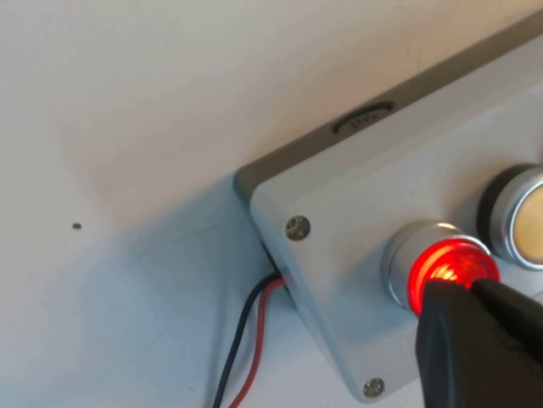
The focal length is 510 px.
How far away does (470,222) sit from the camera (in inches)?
6.33

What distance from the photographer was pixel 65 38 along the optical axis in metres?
0.20

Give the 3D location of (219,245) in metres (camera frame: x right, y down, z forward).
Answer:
(-0.024, 0.016, 0.225)

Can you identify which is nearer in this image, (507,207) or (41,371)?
(507,207)

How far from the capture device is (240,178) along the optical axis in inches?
8.35

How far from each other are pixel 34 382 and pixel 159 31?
0.16 metres

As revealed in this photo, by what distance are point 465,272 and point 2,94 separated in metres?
0.17

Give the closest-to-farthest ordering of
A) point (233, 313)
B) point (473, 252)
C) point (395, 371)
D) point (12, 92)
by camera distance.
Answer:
point (473, 252) < point (395, 371) < point (12, 92) < point (233, 313)

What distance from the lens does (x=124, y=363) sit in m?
0.23

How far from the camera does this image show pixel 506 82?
0.16m

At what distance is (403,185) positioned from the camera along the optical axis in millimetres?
154

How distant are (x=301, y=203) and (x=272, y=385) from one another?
128 millimetres

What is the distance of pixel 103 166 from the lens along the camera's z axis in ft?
0.69

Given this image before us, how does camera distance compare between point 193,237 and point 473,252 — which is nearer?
point 473,252

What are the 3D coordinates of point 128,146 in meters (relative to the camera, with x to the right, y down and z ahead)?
(-0.058, -0.025, 0.209)

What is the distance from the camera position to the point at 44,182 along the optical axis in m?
0.21

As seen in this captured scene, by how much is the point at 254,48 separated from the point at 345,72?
40 millimetres

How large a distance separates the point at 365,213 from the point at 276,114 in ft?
0.26

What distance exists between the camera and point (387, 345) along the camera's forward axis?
0.542 feet

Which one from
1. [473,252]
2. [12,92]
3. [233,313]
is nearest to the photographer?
[473,252]

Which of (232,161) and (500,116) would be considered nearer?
(500,116)

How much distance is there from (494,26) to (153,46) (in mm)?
146

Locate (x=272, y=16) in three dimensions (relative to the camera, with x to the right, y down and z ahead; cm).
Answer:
(0.0, -7.7, 20.9)
